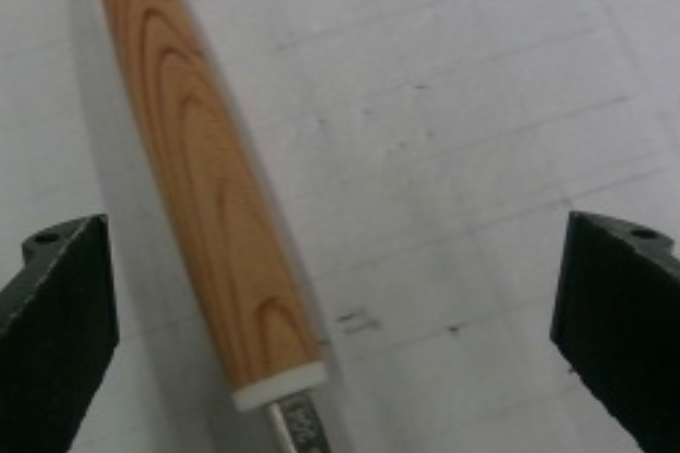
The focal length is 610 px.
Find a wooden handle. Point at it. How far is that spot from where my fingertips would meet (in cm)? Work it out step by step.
Where the fingertips would meet: at (319, 260), depth ≈ 11.2 cm
Wooden handle: at (212, 195), depth ≈ 12.0 cm
Ahead = object depth − fingertip depth = 12.0 − 11.2 = 0.8 cm
Right of the fingertips ≈ -2.1 cm
Down from the fingertips ≈ -1.2 cm
Straight-line distance = √(ahead² + right² + down²) = √(0.8² + (-2.1)² + (-1.2)²) = 2.5 cm
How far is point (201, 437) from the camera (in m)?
0.128
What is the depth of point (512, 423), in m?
0.126
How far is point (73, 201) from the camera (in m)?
0.143
